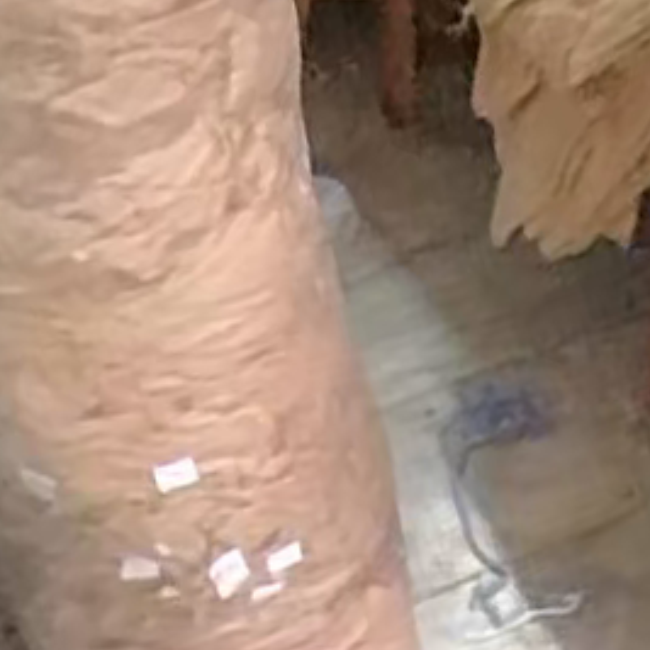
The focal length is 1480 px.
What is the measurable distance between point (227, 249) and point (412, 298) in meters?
0.88

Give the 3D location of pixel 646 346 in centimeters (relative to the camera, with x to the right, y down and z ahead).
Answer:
(42.3, 3.0, 193.9)

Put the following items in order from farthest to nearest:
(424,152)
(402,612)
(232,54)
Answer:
1. (424,152)
2. (402,612)
3. (232,54)

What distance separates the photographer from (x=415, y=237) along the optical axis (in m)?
2.09

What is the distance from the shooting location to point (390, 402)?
6.282 ft

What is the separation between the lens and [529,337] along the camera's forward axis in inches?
77.92

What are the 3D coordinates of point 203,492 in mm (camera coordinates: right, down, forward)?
(-99, 137, 1257)

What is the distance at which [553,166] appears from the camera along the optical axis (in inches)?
67.65

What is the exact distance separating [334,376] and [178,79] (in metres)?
0.34

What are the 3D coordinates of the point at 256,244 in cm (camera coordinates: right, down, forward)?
(-5.3, -6.3, 116.6)

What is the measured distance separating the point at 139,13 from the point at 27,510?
0.48 metres

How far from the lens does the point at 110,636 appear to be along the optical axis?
1.38 m

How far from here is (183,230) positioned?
1.13 m

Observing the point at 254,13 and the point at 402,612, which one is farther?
the point at 402,612

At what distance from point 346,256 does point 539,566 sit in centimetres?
52.9

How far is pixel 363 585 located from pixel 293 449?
0.653 ft

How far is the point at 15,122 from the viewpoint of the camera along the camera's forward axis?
1068 mm

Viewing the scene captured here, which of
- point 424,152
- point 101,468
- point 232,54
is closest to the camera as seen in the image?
point 232,54

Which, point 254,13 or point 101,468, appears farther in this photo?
point 101,468

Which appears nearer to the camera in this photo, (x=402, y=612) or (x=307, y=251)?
(x=307, y=251)

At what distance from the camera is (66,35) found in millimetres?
1013

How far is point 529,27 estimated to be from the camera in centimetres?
161.3

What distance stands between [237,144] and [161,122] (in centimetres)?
7.7
